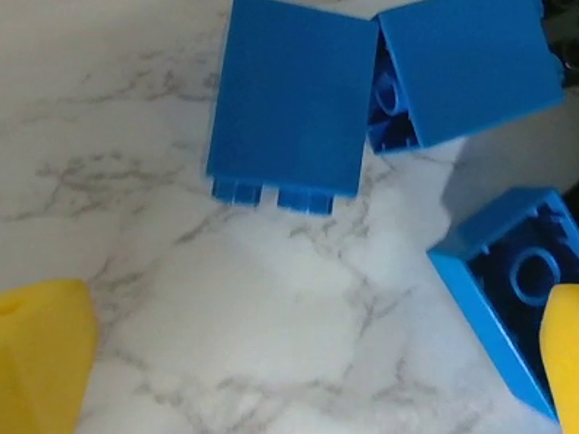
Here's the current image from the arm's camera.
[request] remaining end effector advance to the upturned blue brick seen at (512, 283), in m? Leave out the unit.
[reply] 0.034
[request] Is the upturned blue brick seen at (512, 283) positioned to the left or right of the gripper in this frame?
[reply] right
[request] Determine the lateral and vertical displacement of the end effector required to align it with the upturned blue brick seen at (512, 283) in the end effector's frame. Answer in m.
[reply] right by 0.046, then down by 0.025
